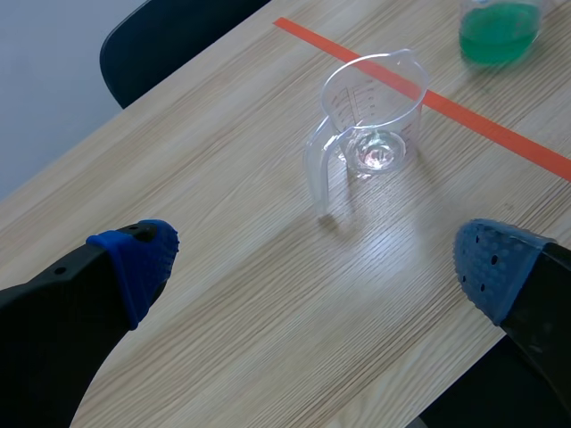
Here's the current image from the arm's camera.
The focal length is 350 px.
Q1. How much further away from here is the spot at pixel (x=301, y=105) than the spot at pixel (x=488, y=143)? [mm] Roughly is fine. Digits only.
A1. 110

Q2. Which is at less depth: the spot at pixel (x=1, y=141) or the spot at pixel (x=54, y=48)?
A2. spot at pixel (x=1, y=141)

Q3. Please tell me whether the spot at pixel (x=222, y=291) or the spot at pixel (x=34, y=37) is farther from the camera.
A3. spot at pixel (x=34, y=37)

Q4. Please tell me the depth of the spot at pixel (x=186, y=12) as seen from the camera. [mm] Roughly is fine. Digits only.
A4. 597

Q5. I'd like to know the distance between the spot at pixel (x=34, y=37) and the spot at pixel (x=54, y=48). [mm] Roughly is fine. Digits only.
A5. 45

